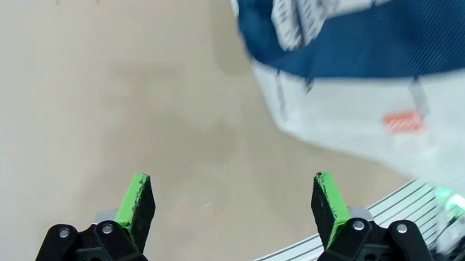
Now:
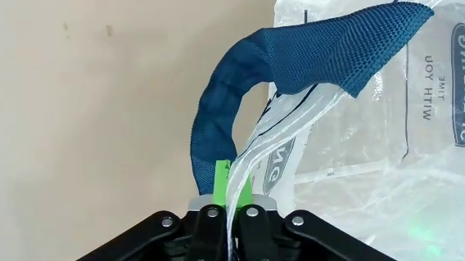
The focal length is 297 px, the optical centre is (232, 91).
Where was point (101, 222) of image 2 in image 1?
[102, 189]
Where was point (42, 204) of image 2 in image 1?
[43, 179]
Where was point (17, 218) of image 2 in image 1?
[21, 199]
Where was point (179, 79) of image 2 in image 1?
[164, 31]
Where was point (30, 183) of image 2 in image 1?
[31, 158]
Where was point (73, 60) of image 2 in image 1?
[63, 30]
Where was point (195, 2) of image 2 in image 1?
out of view
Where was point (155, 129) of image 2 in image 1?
[146, 82]
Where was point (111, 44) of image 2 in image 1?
[97, 9]
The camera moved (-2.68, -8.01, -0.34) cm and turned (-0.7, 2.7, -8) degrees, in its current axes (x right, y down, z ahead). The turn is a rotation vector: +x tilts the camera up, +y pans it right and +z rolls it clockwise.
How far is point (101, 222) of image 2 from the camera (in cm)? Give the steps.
In image 1: (102, 189)
Lens distortion: too large to triangulate
Depth by eye ≈ 35.4 cm
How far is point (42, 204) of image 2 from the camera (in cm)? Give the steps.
In image 1: (43, 179)
Lens distortion: too large to triangulate
Depth by eye ≈ 33.7 cm
